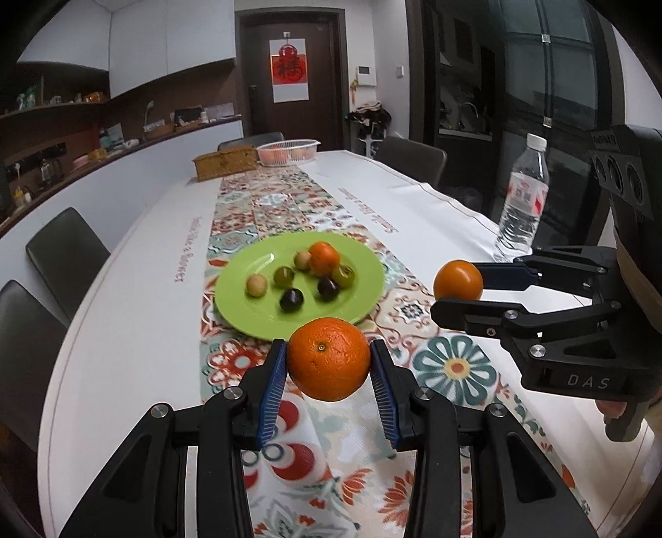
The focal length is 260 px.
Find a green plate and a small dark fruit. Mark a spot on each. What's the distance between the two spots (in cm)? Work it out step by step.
Green plate: pixel (260, 318), depth ≈ 27.4 cm
Small dark fruit: pixel (290, 303), depth ≈ 27.6 cm
Offset in the image plane ≈ 3.8 cm
Depth offset = 27.6 - 27.4 = 0.2 cm
Total distance = √(offset in the image plane² + depth offset²) = √(3.8² + 0.2²) = 3.8 cm
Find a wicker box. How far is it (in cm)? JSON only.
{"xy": [235, 159], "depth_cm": 86.2}
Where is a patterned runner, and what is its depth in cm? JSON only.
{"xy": [329, 477], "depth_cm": 15.1}
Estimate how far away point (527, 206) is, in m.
0.269
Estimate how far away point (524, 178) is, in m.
0.257
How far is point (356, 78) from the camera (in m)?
1.741
